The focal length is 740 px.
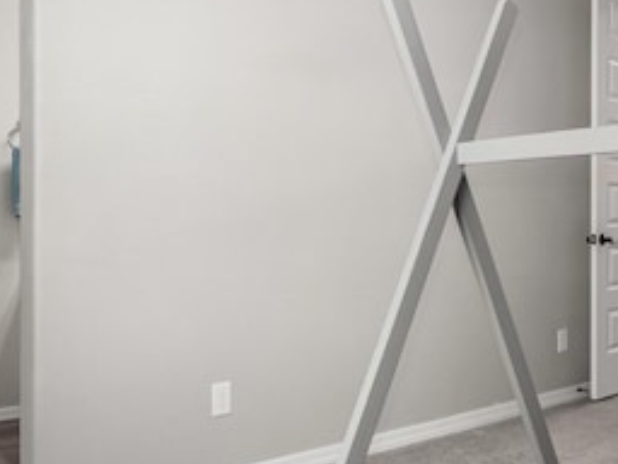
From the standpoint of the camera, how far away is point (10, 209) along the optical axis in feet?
12.4

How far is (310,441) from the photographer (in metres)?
3.00

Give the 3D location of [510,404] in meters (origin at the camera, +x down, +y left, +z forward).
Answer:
(0.87, -1.03, 3.72)

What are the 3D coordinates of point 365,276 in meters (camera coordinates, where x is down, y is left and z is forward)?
(0.19, -0.25, 3.17)

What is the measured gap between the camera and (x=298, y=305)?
2972 mm

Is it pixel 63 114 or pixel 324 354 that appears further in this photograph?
pixel 324 354

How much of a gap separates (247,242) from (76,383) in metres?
0.78

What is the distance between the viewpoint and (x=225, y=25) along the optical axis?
2.75m

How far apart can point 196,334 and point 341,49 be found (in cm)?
131

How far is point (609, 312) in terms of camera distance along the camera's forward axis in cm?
387

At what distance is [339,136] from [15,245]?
1852mm

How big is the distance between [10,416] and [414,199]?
7.57 ft

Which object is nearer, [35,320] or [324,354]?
[35,320]

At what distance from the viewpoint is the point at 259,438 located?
2.87m

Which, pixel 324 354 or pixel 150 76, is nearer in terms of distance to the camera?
pixel 150 76

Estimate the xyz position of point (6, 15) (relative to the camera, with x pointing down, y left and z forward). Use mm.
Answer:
(-1082, 1500, 3749)

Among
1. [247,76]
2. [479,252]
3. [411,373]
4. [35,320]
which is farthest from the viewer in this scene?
[411,373]

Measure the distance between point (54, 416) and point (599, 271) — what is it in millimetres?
2769

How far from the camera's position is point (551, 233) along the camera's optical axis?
12.8ft

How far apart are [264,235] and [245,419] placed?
0.70 meters

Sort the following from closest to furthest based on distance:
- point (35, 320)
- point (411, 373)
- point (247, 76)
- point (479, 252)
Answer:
point (479, 252) < point (35, 320) < point (247, 76) < point (411, 373)

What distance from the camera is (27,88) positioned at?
7.86 ft

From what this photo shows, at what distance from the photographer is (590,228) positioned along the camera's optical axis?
4045 millimetres
